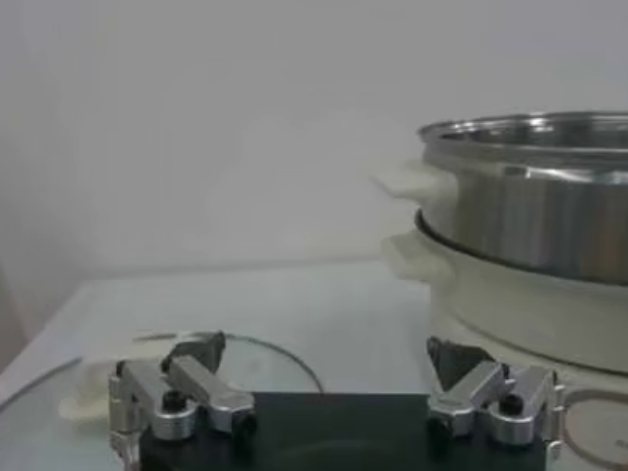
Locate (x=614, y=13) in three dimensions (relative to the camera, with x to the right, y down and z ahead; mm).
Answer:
(414, -305, 700)

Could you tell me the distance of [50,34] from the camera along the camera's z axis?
26.15 inches

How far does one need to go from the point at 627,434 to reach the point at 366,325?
30.7cm

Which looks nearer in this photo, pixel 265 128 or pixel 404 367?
pixel 404 367

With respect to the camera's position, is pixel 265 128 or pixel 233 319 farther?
pixel 265 128

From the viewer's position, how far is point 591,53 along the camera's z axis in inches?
28.06

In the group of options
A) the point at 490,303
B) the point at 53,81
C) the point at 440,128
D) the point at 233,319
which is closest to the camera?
the point at 490,303

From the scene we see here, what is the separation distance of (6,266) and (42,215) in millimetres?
101

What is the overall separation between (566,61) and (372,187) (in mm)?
322

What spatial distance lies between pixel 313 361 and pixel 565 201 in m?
0.298

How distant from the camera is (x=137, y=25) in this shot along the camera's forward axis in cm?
66.8

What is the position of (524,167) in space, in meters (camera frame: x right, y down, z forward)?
(0.121, -0.039, 0.296)

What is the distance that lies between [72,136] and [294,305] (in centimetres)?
39.1

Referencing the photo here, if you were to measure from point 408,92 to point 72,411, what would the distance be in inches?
22.09

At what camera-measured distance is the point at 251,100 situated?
27.74 inches

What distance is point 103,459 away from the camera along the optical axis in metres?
0.382

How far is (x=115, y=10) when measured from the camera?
2.166 feet

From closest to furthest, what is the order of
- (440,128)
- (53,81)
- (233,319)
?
(440,128) < (233,319) < (53,81)

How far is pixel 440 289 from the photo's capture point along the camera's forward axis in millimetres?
375

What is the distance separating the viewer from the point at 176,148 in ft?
2.354

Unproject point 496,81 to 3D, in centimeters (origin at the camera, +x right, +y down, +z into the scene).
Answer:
(25.6, -21.6, 71.8)

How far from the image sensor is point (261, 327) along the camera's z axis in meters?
0.583

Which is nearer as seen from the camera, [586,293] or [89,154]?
[586,293]
